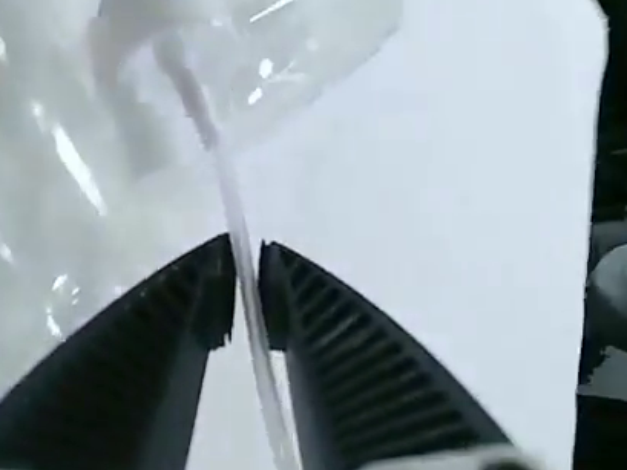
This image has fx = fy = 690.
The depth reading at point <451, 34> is 368 millimetres.
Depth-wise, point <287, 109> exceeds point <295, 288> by 143 millimetres.
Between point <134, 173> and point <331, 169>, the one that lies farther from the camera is point <331, 169>.
